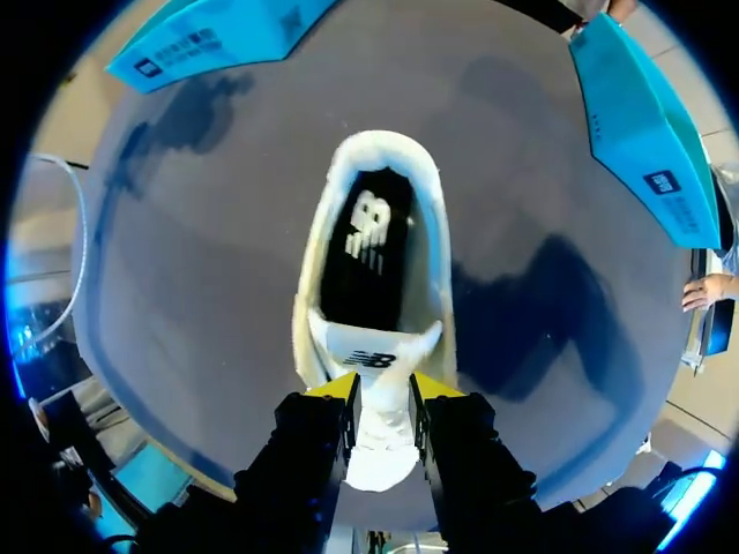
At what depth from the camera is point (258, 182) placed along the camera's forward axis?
19.6 centimetres

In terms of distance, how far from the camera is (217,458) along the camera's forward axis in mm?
226

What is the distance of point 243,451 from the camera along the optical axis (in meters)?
0.224

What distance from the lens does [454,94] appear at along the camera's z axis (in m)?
0.191

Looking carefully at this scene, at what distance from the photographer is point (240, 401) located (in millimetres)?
216

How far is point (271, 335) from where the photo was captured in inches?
8.26

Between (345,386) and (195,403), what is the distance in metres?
0.291

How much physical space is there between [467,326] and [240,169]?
271 mm

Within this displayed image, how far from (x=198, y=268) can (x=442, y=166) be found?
26.7cm

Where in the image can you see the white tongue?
(381, 428)

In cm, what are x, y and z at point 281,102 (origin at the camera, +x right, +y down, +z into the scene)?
(-11.2, -19.4, 18.8)

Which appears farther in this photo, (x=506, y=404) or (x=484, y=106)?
(x=506, y=404)

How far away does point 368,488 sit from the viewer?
167mm

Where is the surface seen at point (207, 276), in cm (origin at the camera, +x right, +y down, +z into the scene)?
(-18.5, -0.8, 20.3)

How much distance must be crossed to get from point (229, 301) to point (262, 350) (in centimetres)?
5.9

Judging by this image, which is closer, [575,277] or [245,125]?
[245,125]

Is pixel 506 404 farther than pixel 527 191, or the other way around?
pixel 506 404

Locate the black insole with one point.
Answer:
(367, 247)

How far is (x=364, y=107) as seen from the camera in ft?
0.629
